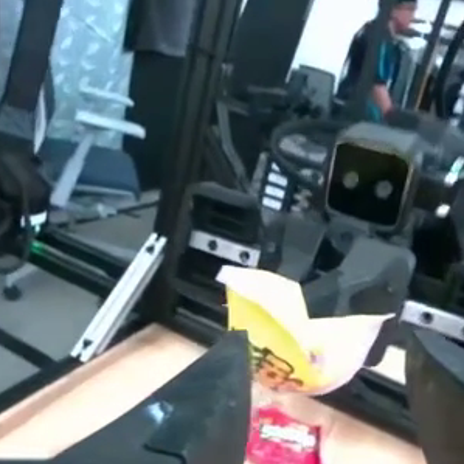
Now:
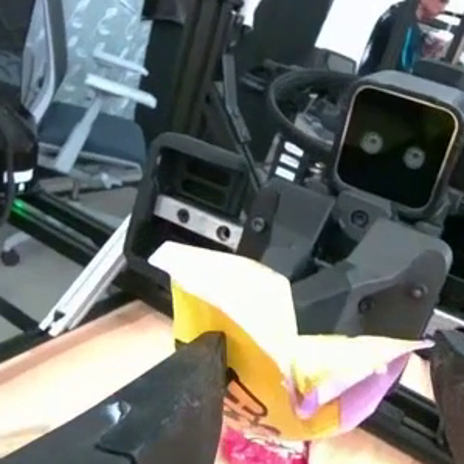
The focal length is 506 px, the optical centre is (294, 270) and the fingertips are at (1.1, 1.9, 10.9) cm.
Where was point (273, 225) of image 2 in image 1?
[283, 247]
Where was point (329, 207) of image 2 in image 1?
[323, 230]
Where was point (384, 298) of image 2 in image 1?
[367, 294]
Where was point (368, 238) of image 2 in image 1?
[352, 251]
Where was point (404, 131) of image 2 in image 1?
[375, 169]
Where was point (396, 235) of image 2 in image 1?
[372, 247]
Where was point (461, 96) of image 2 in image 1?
[416, 141]
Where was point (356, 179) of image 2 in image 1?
[342, 208]
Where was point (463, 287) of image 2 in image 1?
[426, 282]
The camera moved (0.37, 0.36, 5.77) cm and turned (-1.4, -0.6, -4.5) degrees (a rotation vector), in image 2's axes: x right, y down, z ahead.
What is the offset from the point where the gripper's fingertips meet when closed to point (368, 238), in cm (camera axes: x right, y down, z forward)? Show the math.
In image 1: (352, 251)
Lens distortion: small
Corrected for the turn = (352, 251) rotated by (1.4, 0.6, 4.5) degrees = (359, 243)
Parallax in x = 359 - 368 = -9 px, too small to triangulate
Depth ≈ 16.9 cm
Right of the camera = (x - centre x) · depth / focal length = (368 - 294) · 16.9 / 506 = 2.5 cm
Down from the camera = (y - centre y) · depth / focal length = (238 - 270) · 16.9 / 506 = -1.1 cm
From the fingertips = (right, down, depth) - fingertips = (2.5, -1.1, 16.9) - (1.1, 1.9, 10.9) = (1.4, -3.0, 6.0) cm
Between the fingers? no
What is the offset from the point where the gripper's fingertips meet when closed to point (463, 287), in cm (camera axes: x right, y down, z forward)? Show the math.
In image 1: (426, 282)
Lens distortion: small
Corrected for the turn = (426, 282) rotated by (1.4, 0.6, 4.5) degrees = (431, 280)
Parallax in x = 431 - 463 = -32 px
Pixels from centre = 431 - 294 = 137 px
Depth = (focal length · move right - pixels from centre · move ahead) / parallax = (506 · 0.37 - 137 · 5.77) / (-32) = (187.22 - 790.49) / (-32) = -603.27 / (-32) = 18.9 cm
Right of the camera = (x - centre x) · depth / focal length = (463 - 294) · 18.9 / 506 = 6.3 cm
Down from the camera = (y - centre y) · depth / focal length = (287 - 270) · 18.9 / 506 = 0.6 cm
From the fingertips = (right, down, depth) - fingertips = (6.3, 0.6, 18.9) - (1.1, 1.9, 10.9) = (5.2, -1.3, 8.0) cm
Between the fingers? no
